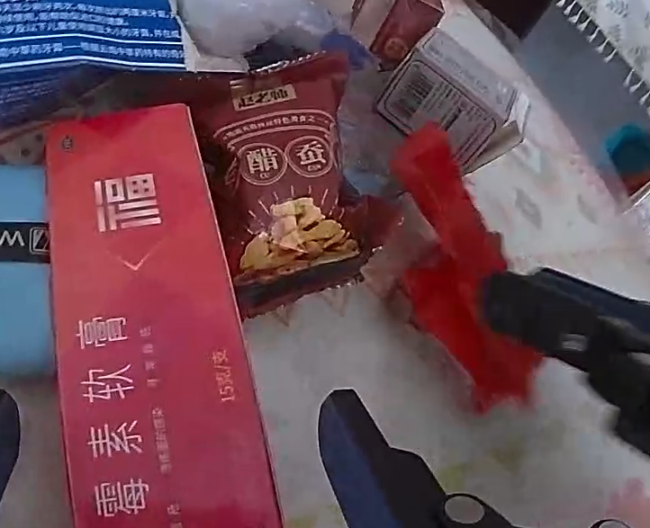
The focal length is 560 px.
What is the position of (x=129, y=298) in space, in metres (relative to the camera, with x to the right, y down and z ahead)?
(-0.042, 0.008, 0.115)

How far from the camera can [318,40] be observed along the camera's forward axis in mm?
186

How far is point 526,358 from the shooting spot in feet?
0.578

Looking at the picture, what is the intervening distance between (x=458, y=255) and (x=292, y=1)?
9.7 cm

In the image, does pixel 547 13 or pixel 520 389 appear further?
pixel 547 13

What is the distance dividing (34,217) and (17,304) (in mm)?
25

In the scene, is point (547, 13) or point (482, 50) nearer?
point (482, 50)

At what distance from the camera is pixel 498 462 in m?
0.180

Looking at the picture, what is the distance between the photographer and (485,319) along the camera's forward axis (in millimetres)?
170

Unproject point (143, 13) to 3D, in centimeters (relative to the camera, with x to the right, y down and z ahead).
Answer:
(-5.0, -7.5, 14.6)

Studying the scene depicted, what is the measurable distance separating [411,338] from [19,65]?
0.150 m

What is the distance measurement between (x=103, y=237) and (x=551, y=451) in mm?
180

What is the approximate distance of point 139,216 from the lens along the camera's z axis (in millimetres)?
126

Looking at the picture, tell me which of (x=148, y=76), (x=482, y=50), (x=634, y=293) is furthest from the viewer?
(x=482, y=50)

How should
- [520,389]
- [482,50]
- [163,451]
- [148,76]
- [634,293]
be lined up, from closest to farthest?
[163,451] < [148,76] < [520,389] < [634,293] < [482,50]

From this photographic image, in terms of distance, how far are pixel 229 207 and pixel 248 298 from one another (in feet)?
0.083

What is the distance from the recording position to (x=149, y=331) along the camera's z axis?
11.3 centimetres

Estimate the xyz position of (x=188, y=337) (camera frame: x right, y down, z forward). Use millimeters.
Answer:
(-29, 16, 114)

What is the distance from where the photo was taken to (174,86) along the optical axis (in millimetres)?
149

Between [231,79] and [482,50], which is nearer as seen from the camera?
[231,79]

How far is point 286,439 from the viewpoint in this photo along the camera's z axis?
14.8 centimetres

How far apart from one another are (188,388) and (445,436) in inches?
3.94

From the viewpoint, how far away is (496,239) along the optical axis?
191 millimetres
